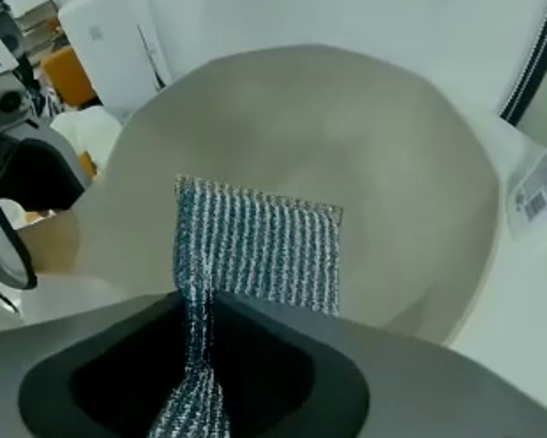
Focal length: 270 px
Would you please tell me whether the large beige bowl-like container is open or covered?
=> The beige container is open at the top.
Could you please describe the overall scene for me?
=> A dark gripper at the bottom of the view holds a striped, glittery textile pad over a large beige, bowl-like container. The container sits on a white surface. Various items, including something orange and some white and black objects, are cluttered together at the upper left.
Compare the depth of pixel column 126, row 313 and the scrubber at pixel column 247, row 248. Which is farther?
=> As for pixel column 126, row 313 and the scrubber at pixel column 247, row 248, the farther away is the scrubber at pixel column 247, row 248.
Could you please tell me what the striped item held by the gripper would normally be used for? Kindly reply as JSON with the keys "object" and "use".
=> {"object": "scrubbing pad", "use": "scrubbing and cleaning dishes or surfaces"}
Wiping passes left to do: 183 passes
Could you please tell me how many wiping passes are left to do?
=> 183 passes
